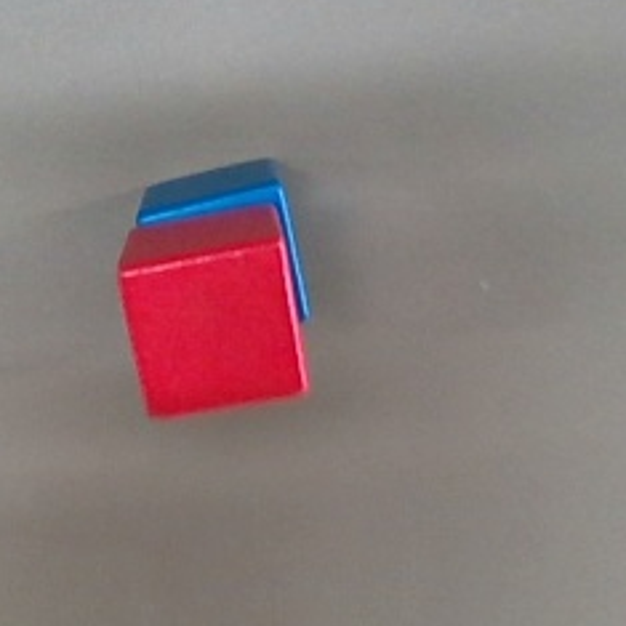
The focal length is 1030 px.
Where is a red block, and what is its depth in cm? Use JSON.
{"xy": [206, 283], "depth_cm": 29.9}
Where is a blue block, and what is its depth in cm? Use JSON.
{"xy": [241, 185], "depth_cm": 34.9}
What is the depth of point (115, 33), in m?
0.360
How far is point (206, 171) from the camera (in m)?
0.378
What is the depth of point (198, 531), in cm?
43.8
